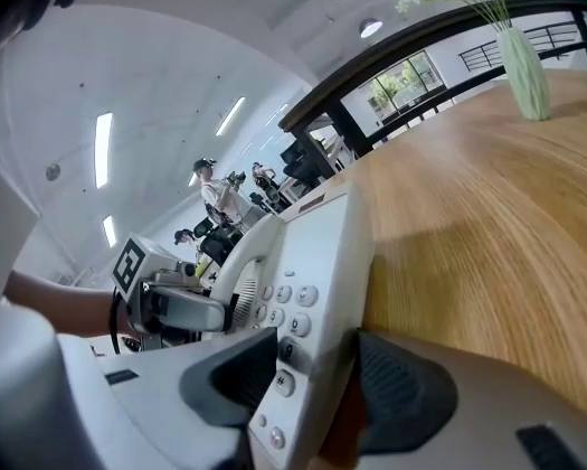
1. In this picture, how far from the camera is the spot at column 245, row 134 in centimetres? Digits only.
463
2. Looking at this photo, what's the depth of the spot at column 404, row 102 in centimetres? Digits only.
429
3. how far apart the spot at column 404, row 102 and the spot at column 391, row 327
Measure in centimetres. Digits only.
730
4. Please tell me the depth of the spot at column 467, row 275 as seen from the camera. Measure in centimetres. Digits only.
7
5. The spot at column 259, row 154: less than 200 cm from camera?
no
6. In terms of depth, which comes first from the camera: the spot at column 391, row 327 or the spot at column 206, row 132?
spot at column 391, row 327
